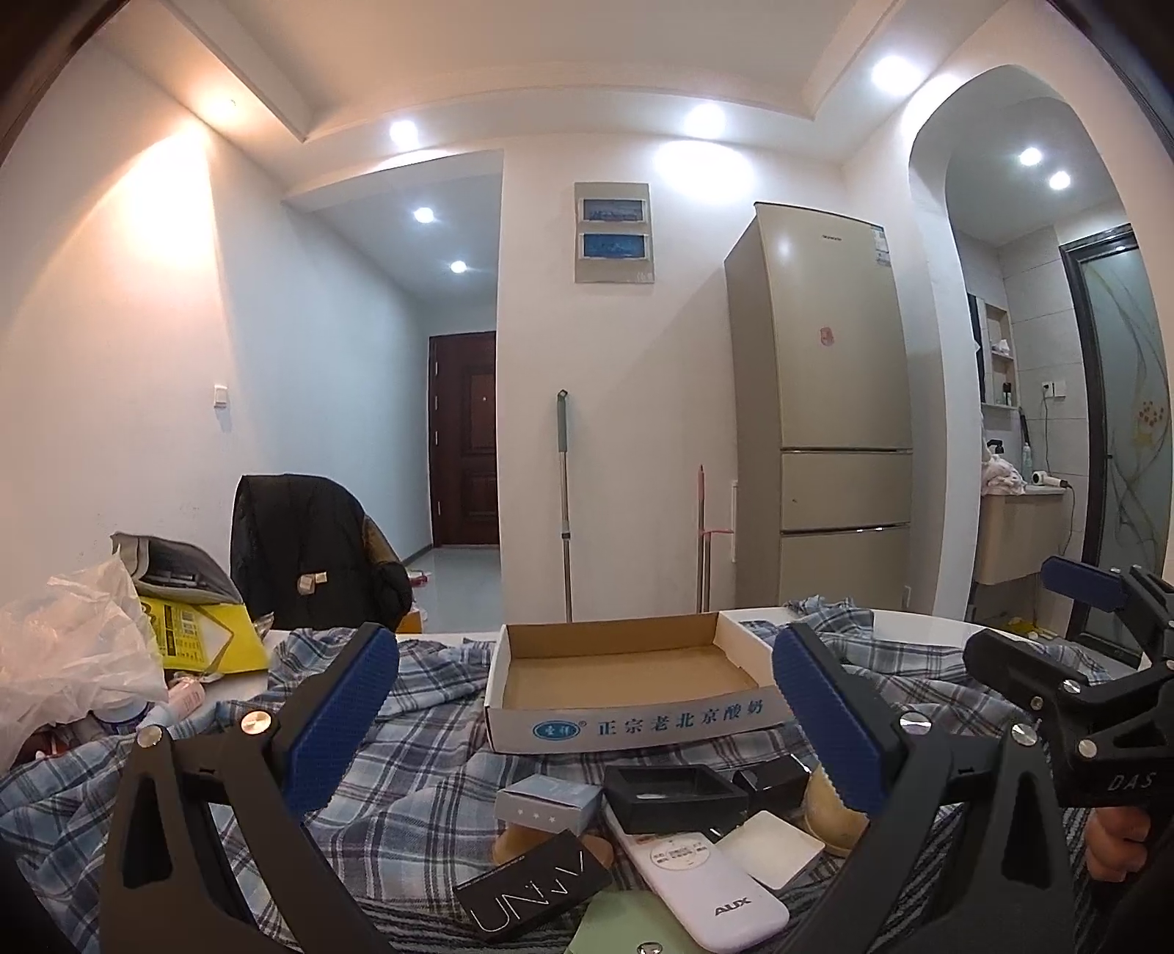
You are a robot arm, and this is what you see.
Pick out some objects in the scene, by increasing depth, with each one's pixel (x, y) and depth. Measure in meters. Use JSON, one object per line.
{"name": "small white box", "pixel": [773, 851], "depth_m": 0.164}
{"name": "small white box", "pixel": [540, 802], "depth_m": 0.193}
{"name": "black open box", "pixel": [657, 800], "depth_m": 0.193}
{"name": "shallow cardboard box", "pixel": [610, 685], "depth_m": 0.400}
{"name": "beige refrigerator", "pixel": [825, 453], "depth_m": 1.246}
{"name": "black jacket", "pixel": [304, 551], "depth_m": 1.261}

